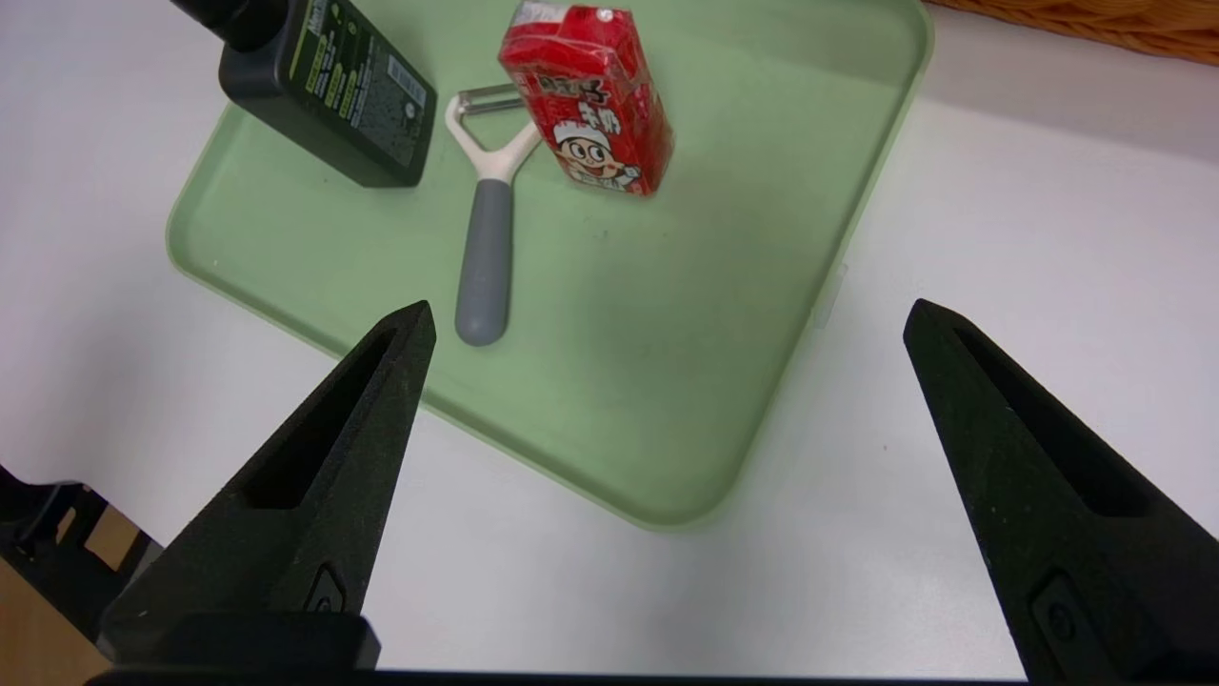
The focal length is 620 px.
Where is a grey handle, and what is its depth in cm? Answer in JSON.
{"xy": [489, 236], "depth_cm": 30.5}
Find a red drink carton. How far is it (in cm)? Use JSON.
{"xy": [573, 60], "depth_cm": 22.4}
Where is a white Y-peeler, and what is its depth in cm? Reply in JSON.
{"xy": [484, 284], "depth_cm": 29.8}
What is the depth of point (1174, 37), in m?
0.240
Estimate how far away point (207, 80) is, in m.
0.418
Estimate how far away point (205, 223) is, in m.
0.387
